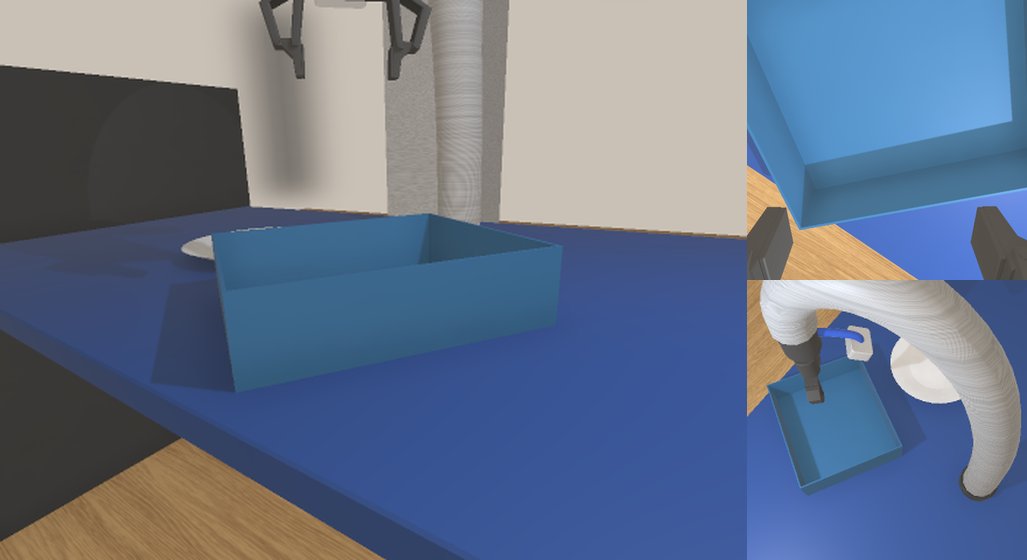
(1) What's the distance to pixel x=930, y=117 from the camera position?
[A] 18.9 in
[B] 9.4 in
[C] 13.3 in
Solution: C
(2) the depth at pixel x=890, y=64?
[A] 12.2 in
[B] 51.3 in
[C] 25.1 in
Solution: A
(3) For this photo, is pixel x=831, y=151 or pixel x=845, y=57 closer to the camera?
[A] pixel x=845, y=57
[B] pixel x=831, y=151
Solution: A
(4) If you stretched a string from the bin at x=893, y=84 straight to pixel x=907, y=82, how long would it be?
Solution: 0.6 in
(5) Could you tell me how far apart pixel x=1016, y=182 and pixel x=930, y=117 really are?
[A] 1.6 in
[B] 4.6 in
[C] 0.9 in
[D] 2.7 in
Solution: B
(6) Can you tell how far the bin at x=893, y=84 is from the camera?
[A] 3.0 in
[B] 7.8 in
[C] 4.8 in
[D] 12.6 in
Solution: D
(7) the depth at pixel x=907, y=82?
[A] 4.6 in
[B] 7.6 in
[C] 12.6 in
[D] 2.8 in
Solution: C
(8) Please report the distance between the lens and pixel x=871, y=59.
[A] 12.2 in
[B] 22.6 in
Solution: A
